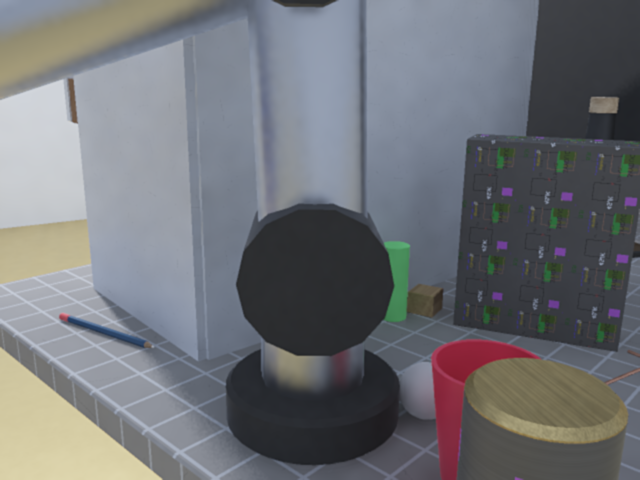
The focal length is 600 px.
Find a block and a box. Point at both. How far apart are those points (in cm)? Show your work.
Block: pixel (425, 300), depth: about 65.6 cm
Box: pixel (547, 237), depth: about 57.9 cm
Difference in the image plane: about 12.4 cm
Depth difference = 65.6 - 57.9 = 7.7 cm
Total distance = sqrt(difference in the image plane^2 + depth difference^2) = sqrt(12.4^2 + 7.7^2) = 14.6 cm
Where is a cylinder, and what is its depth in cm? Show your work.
Pixel: (400, 280)
Opposite edges: (397, 241), (397, 321)
Size in pixels = 321 - 241 = 80 px
Real size: about 8.6 cm
Distance = focal length * real size / size in pixels = 600 * 8.6 / 80 = 64.5 cm
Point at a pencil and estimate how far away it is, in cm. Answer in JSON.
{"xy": [105, 331], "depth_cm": 60.2}
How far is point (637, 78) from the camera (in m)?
0.791
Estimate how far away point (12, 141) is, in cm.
370.3
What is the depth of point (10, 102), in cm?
364.9
